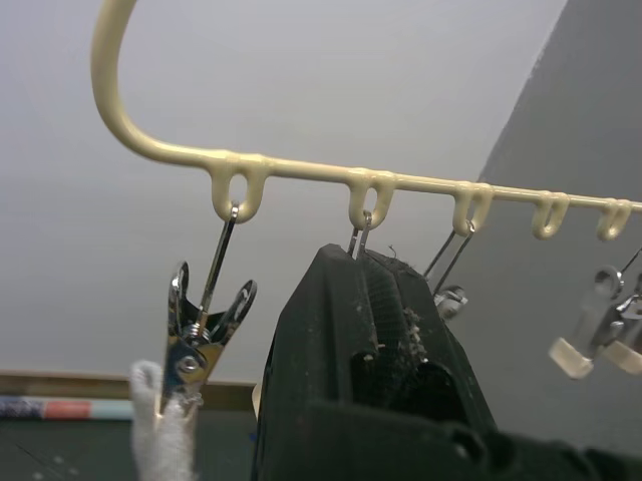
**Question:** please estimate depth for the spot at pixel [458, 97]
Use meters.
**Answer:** Roughly 0.771 meters.

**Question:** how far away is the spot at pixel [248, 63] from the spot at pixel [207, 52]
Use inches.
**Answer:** Roughly 2.6 inches.

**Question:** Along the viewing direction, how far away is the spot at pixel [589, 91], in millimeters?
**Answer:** Roughly 685 millimeters.

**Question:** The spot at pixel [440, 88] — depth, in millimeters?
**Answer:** Roughly 755 millimeters.

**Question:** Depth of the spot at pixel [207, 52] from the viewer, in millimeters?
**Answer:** Roughly 628 millimeters.

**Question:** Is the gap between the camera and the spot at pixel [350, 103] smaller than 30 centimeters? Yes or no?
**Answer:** No.

